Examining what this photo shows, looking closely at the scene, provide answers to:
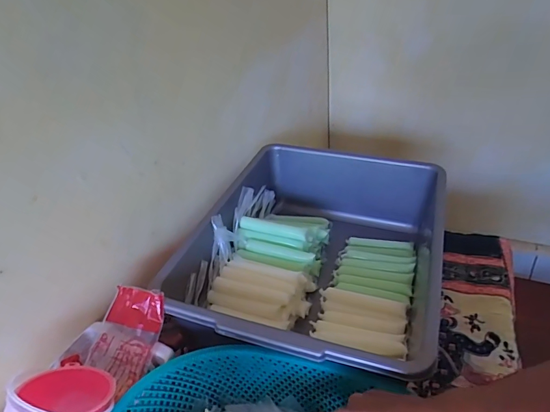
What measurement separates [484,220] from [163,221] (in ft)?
2.98

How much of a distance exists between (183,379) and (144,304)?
3.41 inches

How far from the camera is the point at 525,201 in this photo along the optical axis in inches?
40.44

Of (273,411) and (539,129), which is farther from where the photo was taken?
(539,129)

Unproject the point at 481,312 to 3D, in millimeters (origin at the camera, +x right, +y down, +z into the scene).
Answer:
(273, 141, 531)

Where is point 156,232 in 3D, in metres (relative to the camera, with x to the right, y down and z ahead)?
(-0.157, 0.035, 0.530)

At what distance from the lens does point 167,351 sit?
41.2 centimetres

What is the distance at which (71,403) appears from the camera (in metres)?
0.37

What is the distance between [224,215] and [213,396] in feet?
0.77

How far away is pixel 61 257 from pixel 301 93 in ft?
2.52

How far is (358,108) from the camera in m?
1.06

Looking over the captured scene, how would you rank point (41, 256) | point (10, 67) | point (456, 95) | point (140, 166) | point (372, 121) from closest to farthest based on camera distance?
point (10, 67) → point (41, 256) → point (140, 166) → point (456, 95) → point (372, 121)

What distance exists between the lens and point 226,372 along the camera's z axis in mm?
414

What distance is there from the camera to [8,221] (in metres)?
0.35

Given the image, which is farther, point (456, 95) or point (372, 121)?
point (372, 121)

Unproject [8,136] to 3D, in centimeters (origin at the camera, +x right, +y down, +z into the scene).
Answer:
(-22.4, -5.9, 33.7)

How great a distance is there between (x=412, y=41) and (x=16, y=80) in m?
0.73

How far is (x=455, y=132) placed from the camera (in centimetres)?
99.3

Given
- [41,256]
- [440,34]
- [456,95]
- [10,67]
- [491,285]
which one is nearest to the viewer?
[10,67]

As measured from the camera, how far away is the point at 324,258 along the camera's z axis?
0.64m

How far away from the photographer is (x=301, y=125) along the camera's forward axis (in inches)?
43.78

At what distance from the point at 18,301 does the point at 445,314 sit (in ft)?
1.64

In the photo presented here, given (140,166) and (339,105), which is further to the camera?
(339,105)
